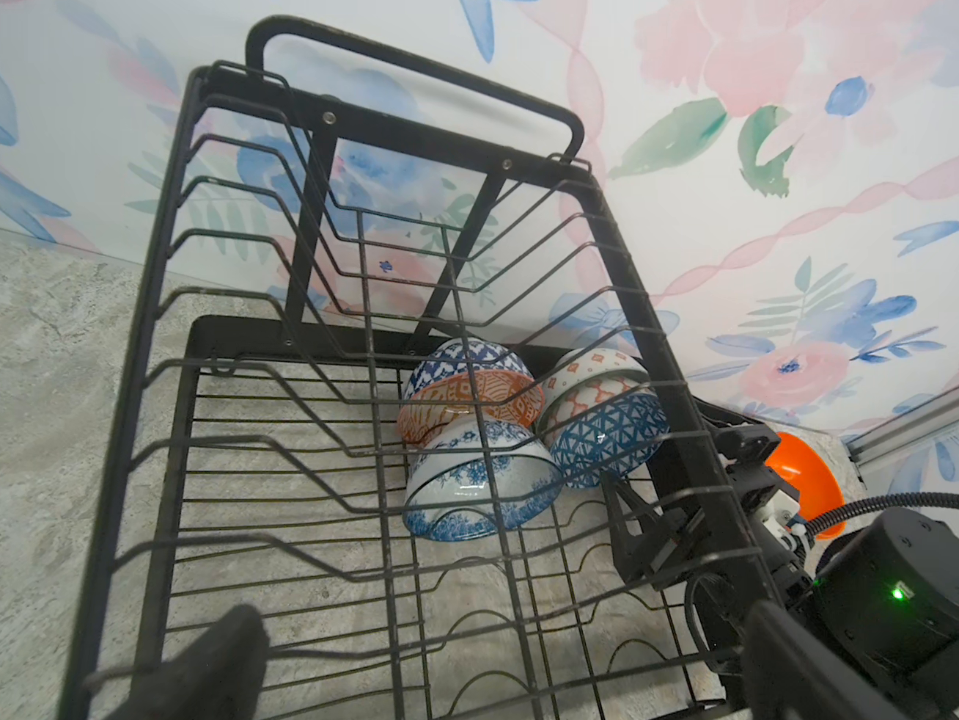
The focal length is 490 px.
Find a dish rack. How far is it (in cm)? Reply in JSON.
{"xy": [265, 509], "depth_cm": 35.0}
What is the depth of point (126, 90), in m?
0.321
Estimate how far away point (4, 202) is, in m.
0.377
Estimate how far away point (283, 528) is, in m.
0.348
